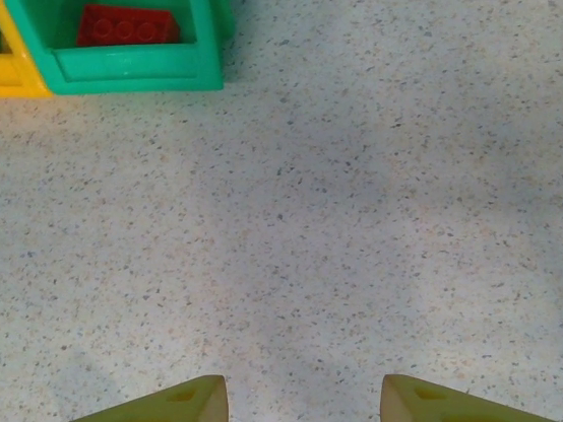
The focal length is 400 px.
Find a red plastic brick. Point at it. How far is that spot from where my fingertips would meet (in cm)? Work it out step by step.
Where the fingertips would meet: pixel (303, 395), depth ≈ 9.3 cm
Red plastic brick: pixel (107, 25), depth ≈ 27.6 cm
Ahead = object depth − fingertip depth = 27.6 − 9.3 = 18.3 cm
Right of the fingertips ≈ -13.5 cm
Down from the fingertips ≈ -19.0 cm
Total distance = √(ahead² + right² + down²) = √(18.3² + (-13.5)² + (-19.0)²) = 29.6 cm
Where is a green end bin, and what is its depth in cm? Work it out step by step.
Location: (186, 66)
Edge pixels: (27, 47), (221, 47)
Size in pixels = 221 − 27 = 194 px
Real size ≈ 12.0 cm
Depth = focal length × real size / size in pixels = 400 × 12.0 / 194 = 24.7 cm
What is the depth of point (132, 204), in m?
0.288
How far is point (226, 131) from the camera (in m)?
0.285
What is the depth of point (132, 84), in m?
0.259
